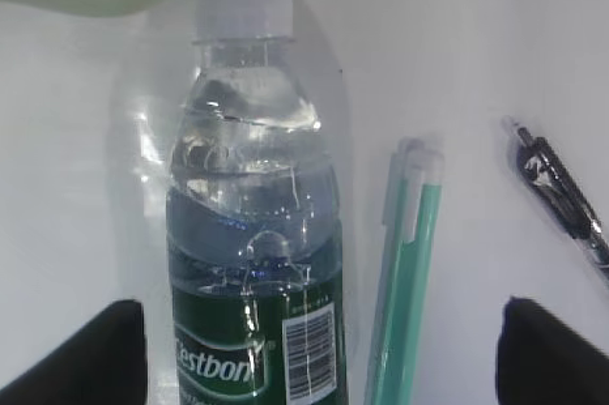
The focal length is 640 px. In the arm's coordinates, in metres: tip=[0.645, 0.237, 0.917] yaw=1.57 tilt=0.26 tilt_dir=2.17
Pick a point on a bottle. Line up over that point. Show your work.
Bottle: pixel (259, 318)
Spot straight below the gripper: (263, 224)
Offset right in the image ≈ -0.003 m
Offset up in the image ≈ -0.029 m
Image right, in the arm's axes = (cos(yaw), sin(yaw)) = (cos(1.57), sin(1.57)) = (0.001, 1.000)
Image up, in the arm's axes = (-sin(yaw), cos(yaw)) = (-1.000, 0.001)
Move = offset right × image right + offset up × image up = -0.003 × (0.001, 1.000) + (-0.029) × (-1.000, 0.001) = (0.029, -0.003) m
Target = tip + move = (0.645, 0.237) + (0.029, -0.003) = (0.674, 0.234) m
Distance to move = √(0.029² + (-0.003)²) = 0.029 m
Lined up before moving (within 0.02 m)? 0.029 ≥ 0.02, so no
